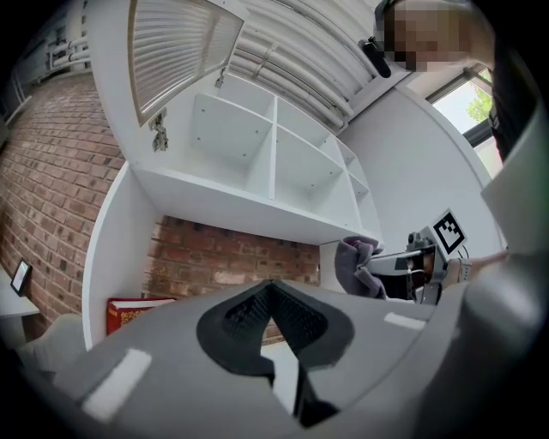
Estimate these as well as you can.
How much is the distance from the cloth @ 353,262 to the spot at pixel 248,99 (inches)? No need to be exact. 32 in
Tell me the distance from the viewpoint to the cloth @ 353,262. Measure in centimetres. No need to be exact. Somewhere near 20 cm.
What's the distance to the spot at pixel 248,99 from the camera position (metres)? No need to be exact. Roughly 0.52 m.
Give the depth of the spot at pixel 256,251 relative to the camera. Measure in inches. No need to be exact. Around 21 in.
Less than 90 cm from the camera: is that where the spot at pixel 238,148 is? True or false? True.
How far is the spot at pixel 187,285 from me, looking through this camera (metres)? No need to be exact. 0.38 m from the camera.
